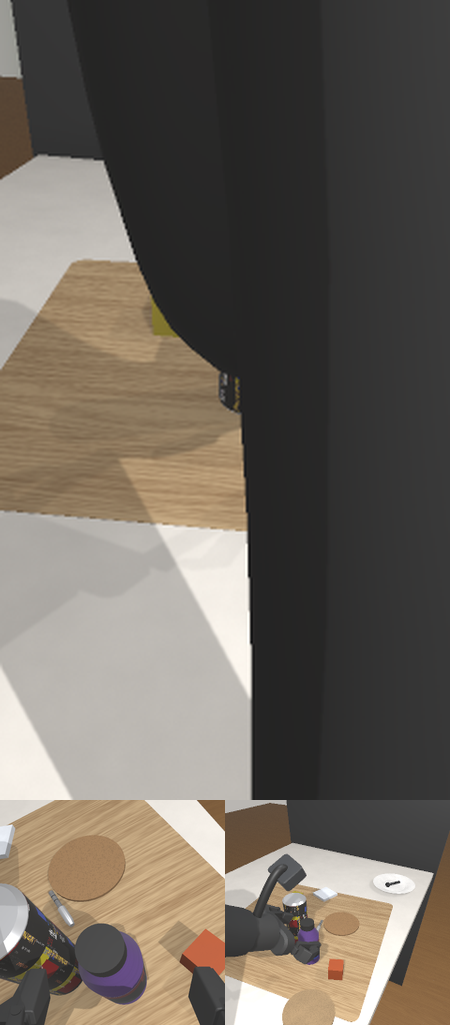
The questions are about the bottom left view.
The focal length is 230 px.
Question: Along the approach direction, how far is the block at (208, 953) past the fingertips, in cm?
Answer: About 5.5 cm.

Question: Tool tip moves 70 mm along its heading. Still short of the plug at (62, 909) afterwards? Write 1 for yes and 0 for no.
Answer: 1

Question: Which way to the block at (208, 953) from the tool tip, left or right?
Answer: Right.

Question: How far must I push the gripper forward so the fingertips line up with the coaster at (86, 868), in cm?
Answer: About 18.8 cm.

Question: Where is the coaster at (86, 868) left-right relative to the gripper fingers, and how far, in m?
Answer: 0.028 m left.

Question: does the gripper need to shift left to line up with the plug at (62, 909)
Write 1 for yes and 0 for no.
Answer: 1

